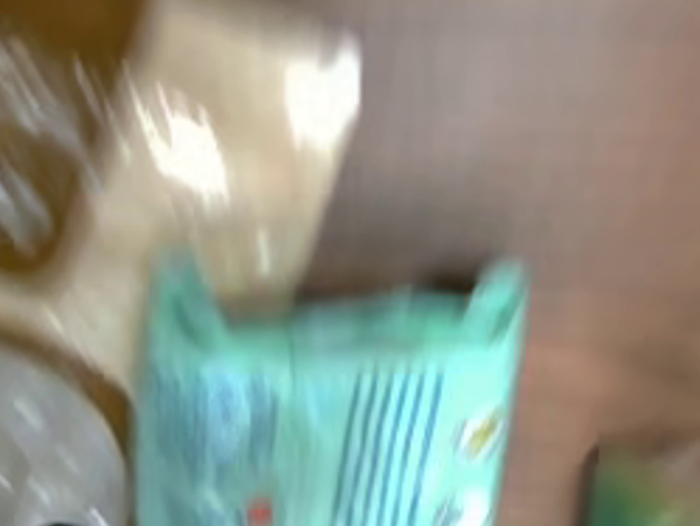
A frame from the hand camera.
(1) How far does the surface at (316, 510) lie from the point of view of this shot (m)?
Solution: 0.180 m
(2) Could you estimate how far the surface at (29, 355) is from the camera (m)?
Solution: 0.181 m
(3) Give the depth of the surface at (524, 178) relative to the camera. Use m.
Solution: 0.201 m
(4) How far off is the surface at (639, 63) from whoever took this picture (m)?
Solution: 0.199 m
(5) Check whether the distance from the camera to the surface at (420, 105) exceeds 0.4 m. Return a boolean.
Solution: false
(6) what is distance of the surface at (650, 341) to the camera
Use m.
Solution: 0.211 m
